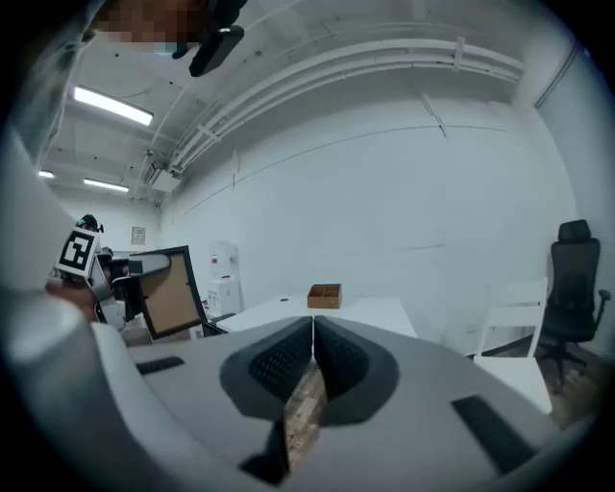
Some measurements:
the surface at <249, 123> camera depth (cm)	186.8
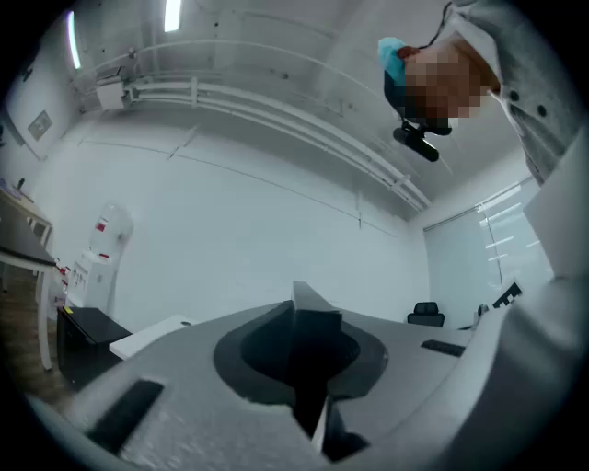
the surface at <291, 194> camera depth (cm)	156.5
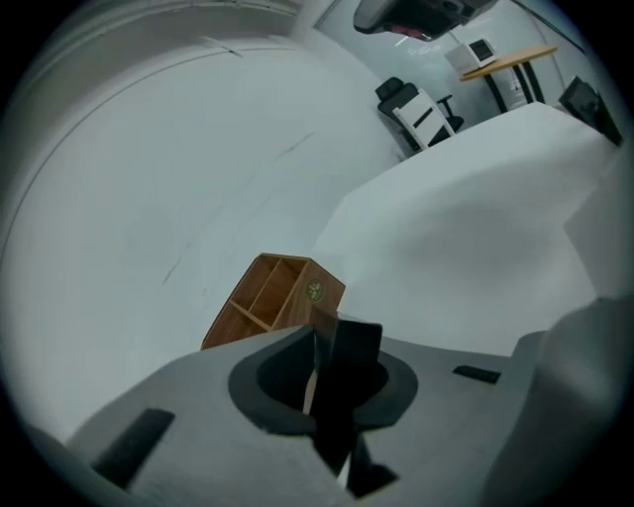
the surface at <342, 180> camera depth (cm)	84.7
